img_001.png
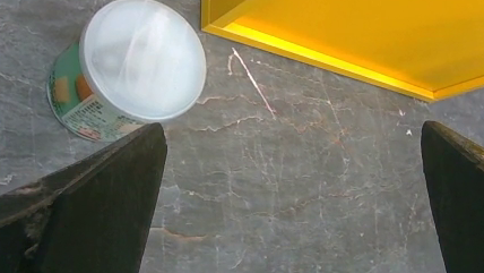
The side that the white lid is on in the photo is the left.
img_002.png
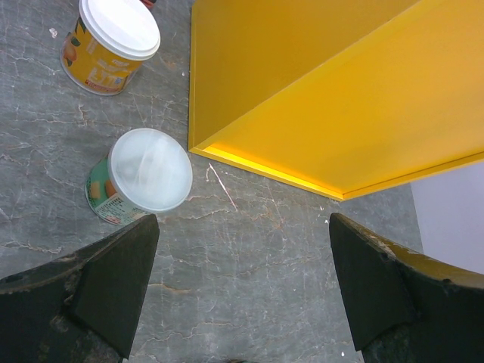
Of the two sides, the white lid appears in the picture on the left.
